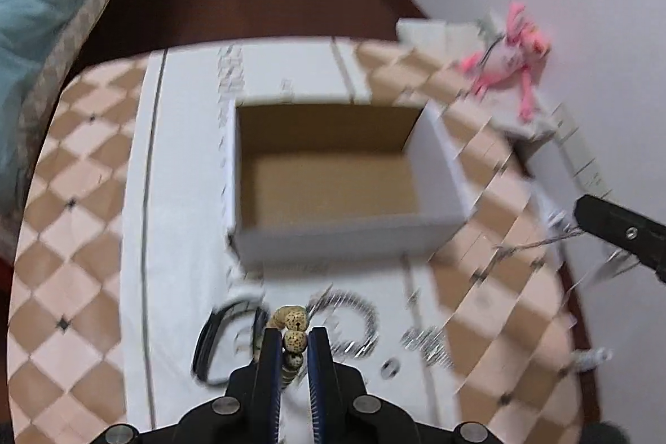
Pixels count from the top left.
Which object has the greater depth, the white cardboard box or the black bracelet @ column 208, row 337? The white cardboard box.
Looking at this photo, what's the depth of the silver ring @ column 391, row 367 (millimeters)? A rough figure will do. Approximately 260 millimetres.
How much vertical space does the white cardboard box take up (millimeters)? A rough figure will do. Approximately 68 millimetres.
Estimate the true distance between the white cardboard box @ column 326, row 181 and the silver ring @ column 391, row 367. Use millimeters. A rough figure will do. Approximately 176 millimetres.
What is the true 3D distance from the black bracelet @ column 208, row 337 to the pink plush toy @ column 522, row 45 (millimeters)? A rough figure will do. Approximately 943 millimetres.
